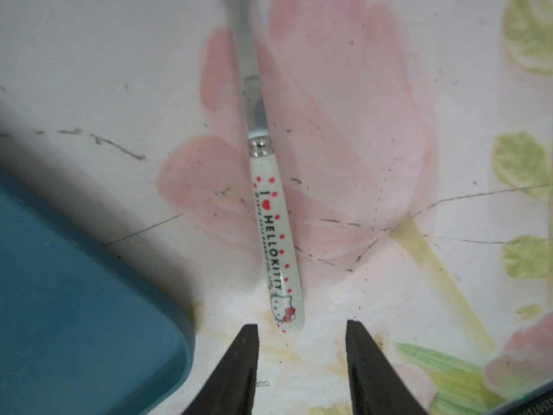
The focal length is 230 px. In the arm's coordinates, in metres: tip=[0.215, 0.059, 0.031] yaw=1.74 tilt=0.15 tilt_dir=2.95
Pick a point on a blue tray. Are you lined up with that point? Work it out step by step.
Blue tray: pixel (83, 339)
Where the gripper would land: (300, 318)
Error right in the image ≈ -0.106 m
Error up in the image ≈ -0.017 m
Image right, in the arm's axes = (cos(yaw), sin(yaw)) = (cos(1.74), sin(1.74)) = (-0.168, 0.986)
Image up, in the arm's axes = (-sin(yaw), cos(yaw)) = (-0.986, -0.168)
Move = error right × image right + error up × image up = -0.106 × (-0.168, 0.986) + (-0.017) × (-0.986, -0.168) = (0.035, -0.102) m
Target = tip + move = (0.215, 0.059) + (0.035, -0.102) = (0.250, -0.043) m
Length of the move = √(0.035² + (-0.102)²) = 0.108 m
Lined up (within 0.02 m)? 0.108 ≥ 0.02, so no
